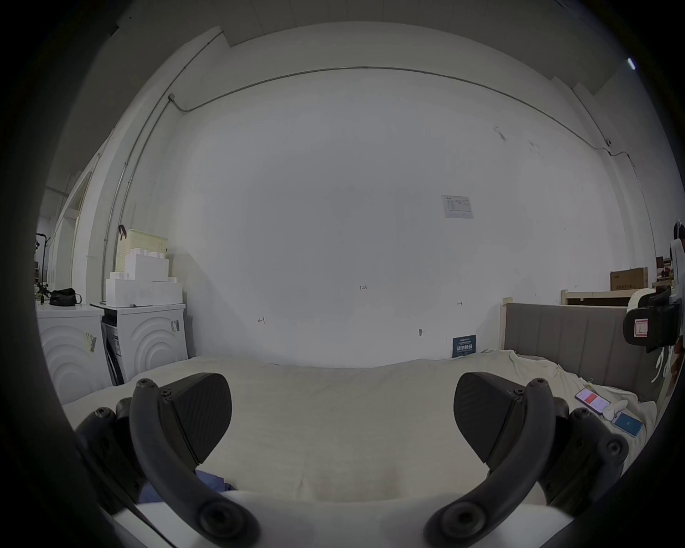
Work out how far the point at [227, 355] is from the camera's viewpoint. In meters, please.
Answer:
About 1.189m.
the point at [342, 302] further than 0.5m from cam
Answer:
yes
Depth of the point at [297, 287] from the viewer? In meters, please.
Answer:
1.197m, roughly.
